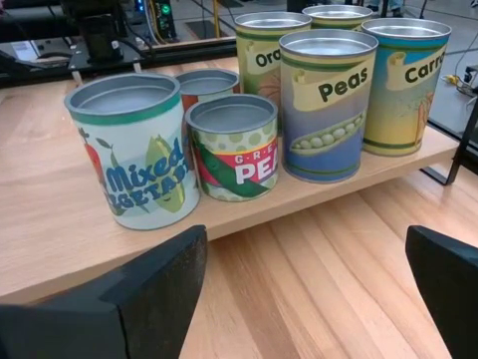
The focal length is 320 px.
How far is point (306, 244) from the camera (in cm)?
26.1
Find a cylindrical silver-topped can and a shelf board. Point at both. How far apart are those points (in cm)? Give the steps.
Cylindrical silver-topped can: pixel (136, 95), depth ≈ 20.6 cm
Shelf board: pixel (46, 238), depth ≈ 21.2 cm
Offset across the image ≈ 11.2 cm
Depth offset = 21.2 - 20.6 = 0.6 cm
Total distance = √(offset across the image² + depth offset²) = √(11.2² + 0.6²) = 11.2 cm
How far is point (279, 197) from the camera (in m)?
0.24
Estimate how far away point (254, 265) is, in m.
0.24
